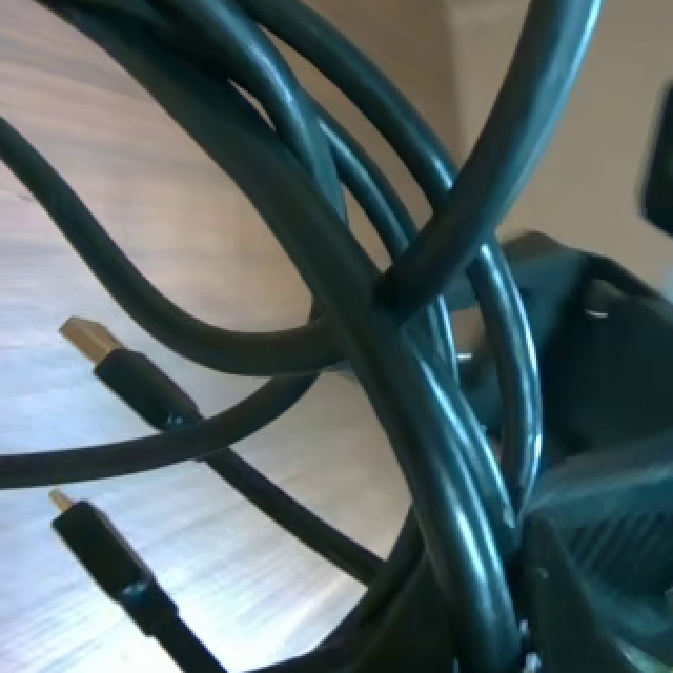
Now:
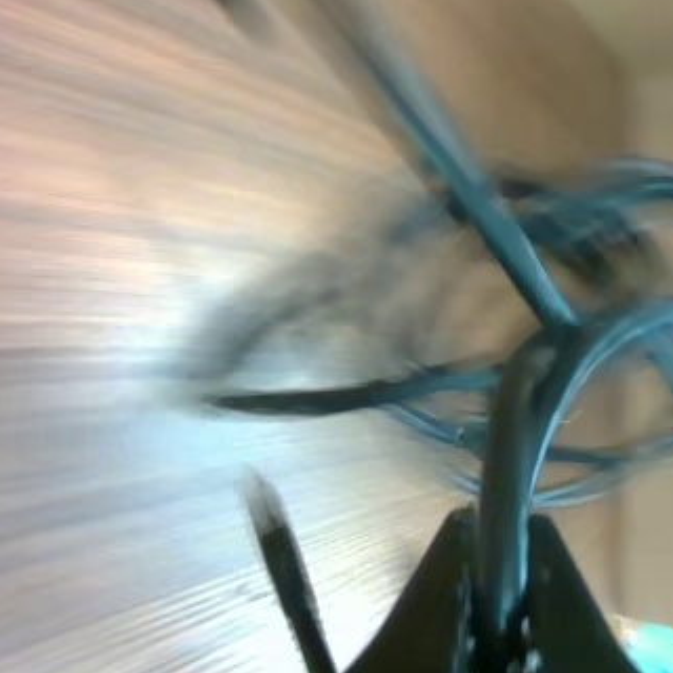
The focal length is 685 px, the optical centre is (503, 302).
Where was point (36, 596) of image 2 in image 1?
out of view
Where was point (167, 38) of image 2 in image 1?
out of view
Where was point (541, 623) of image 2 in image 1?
on the gripper
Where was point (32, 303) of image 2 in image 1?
out of view
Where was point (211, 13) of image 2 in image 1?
out of view
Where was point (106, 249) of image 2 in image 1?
out of view
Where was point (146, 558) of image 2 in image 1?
out of view
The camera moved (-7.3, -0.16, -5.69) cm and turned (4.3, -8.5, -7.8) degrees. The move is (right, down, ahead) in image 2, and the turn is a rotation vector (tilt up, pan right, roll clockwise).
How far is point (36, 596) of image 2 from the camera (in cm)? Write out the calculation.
Same point in image 1: out of view, so can't triangulate
Estimated depth: about 28.4 cm
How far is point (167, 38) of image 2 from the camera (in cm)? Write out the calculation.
Same point in image 1: out of view, so can't triangulate
Estimated depth: about 33.6 cm
